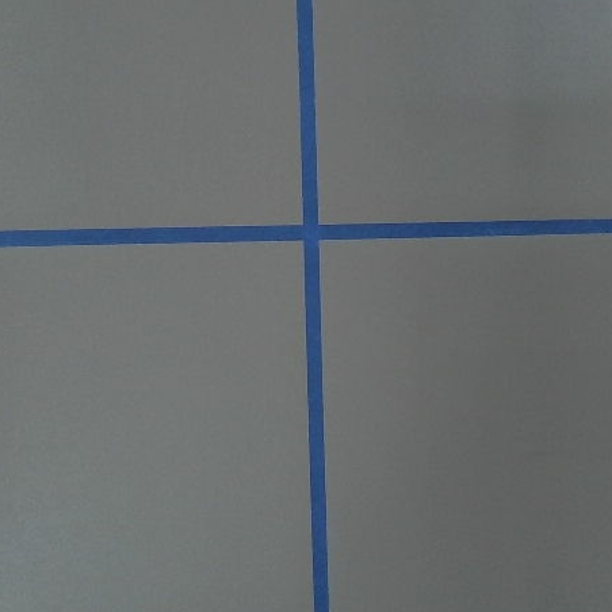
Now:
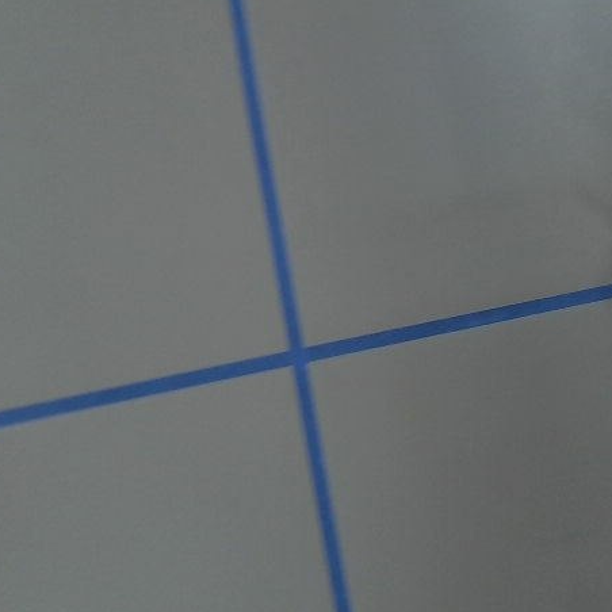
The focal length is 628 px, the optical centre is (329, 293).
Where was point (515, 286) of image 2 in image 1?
[540, 202]
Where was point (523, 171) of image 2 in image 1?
[574, 85]
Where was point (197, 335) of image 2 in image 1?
[212, 191]
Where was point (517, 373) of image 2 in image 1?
[524, 288]
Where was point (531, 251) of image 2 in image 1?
[564, 169]
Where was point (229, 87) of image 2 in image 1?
out of view
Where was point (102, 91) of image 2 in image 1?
out of view
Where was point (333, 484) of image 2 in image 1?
[323, 362]
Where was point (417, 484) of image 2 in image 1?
[405, 377]
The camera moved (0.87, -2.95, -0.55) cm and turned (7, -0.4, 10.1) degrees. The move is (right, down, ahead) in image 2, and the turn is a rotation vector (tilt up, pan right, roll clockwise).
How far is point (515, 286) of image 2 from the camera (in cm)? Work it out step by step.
Same point in image 1: (540, 202)
Lens distortion: small
Without the rotation = (540, 202) rotated by (-7, 0.4, -10.1) degrees = (530, 243)
Parallax in y = 243 − 286 = -43 px
Pixels from centre = 243 − 293 = -50 px
Depth = (focal length × move down − pixels from centre × move ahead) ÷ parallax = (628 × (-2.95) − (-50) × (-0.55)) ÷ (-43) = (-1852.6 − 27.5) ÷ (-43) = -1880.1 ÷ (-43) = 43.7 cm
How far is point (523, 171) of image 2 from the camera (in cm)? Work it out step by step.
Same point in image 1: (574, 85)
Lens distortion: small
Without the rotation = (574, 85) rotated by (-7, 0.4, -10.1) degrees = (538, 128)
Parallax in y = 128 − 171 = -43 px
Pixels from centre = 128 − 293 = -165 px
Depth = (focal length × move down − pixels from centre × move ahead) ÷ parallax = (628 × (-2.95) − (-165) × (-0.55)) ÷ (-43) = (-1852.6 − 90.75) ÷ (-43) = -1943.35 ÷ (-43) = 45.2 cm
